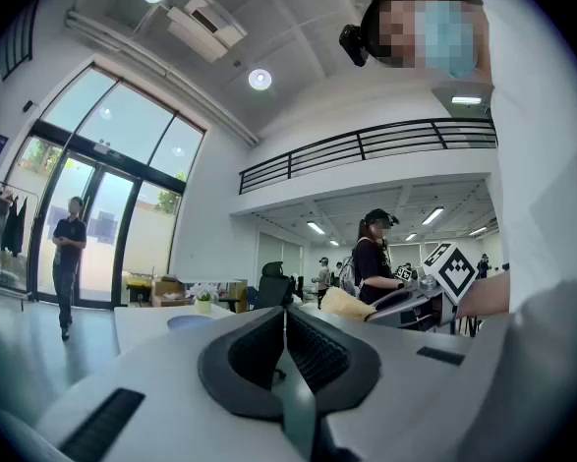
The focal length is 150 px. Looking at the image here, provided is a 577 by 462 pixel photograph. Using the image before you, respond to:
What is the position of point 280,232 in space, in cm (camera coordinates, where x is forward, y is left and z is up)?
(540.7, 28.8, -5.3)

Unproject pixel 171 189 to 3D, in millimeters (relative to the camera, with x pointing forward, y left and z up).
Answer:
(2551, 2438, 890)

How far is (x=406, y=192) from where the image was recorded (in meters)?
2.240

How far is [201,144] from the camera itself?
3094 mm

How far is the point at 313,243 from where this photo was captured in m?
6.633

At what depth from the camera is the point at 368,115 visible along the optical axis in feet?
8.014

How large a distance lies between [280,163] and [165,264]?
3283 millimetres

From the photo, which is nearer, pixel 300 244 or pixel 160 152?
pixel 160 152

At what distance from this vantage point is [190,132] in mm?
2901

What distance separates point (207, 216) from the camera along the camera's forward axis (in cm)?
303.3

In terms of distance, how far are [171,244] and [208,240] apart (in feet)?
2.584

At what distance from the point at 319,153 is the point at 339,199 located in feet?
3.429

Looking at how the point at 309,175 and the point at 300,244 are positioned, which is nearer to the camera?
the point at 309,175

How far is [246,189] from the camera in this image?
3.764 meters

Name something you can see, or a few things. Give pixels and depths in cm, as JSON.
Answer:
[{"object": "plate", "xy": [190, 322], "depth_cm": 60.5}]

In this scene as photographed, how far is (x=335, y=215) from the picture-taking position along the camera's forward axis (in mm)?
3910

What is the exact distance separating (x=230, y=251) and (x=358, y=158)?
3.422 m

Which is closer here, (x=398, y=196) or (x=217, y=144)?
(x=398, y=196)
